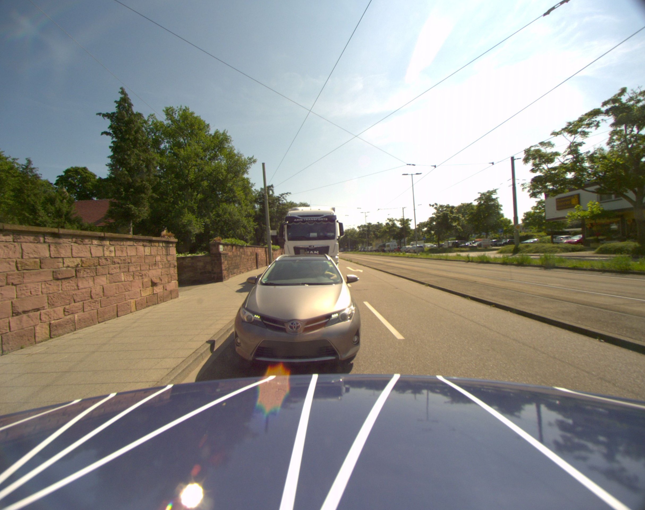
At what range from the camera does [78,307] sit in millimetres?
4590

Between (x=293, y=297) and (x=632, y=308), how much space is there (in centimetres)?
754

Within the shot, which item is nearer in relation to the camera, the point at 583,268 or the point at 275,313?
the point at 275,313

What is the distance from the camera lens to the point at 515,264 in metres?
14.1

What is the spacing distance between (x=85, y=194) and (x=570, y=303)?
75719mm

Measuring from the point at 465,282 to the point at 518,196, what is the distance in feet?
77.8

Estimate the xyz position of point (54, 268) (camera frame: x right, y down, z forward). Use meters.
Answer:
(-4.82, 0.25, 4.21)

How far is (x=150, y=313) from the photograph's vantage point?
647 centimetres

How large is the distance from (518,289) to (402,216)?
195ft

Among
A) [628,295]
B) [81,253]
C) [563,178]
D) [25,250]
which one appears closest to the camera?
[25,250]

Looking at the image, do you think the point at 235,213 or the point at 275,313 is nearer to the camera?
the point at 275,313

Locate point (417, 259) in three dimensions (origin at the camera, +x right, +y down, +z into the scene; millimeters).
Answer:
(9879, 507, 25615)

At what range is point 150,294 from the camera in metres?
6.67

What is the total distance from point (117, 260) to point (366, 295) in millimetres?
7238

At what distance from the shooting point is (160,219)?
3157cm

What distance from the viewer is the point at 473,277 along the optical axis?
11373 mm

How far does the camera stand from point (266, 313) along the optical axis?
127 inches

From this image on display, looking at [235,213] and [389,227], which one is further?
[389,227]

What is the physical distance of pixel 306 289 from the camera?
4072mm

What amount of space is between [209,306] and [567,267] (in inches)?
592

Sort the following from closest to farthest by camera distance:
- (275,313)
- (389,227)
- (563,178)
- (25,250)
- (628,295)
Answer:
(275,313) < (25,250) < (628,295) < (563,178) < (389,227)

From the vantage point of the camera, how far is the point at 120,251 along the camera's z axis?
569cm

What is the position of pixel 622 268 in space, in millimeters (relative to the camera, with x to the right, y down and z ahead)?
(10992, 485, 9203)
